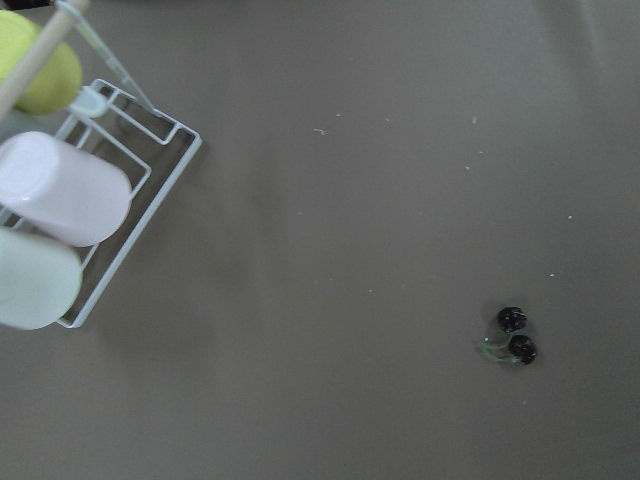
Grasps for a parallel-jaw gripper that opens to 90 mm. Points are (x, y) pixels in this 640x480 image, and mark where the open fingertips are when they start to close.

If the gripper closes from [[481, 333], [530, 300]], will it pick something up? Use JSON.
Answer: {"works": true}

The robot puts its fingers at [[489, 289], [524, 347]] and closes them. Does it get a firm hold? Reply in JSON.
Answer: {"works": false, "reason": "blocked"}

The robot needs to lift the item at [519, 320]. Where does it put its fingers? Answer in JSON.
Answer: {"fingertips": [[482, 319], [532, 319]]}

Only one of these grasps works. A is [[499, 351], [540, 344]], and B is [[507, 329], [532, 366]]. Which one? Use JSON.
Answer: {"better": "A", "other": "blocked"}

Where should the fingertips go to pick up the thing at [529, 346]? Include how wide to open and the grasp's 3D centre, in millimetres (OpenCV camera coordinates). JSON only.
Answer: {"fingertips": [[504, 363], [534, 334]], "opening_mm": 42, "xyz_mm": [194, 104, 454]}

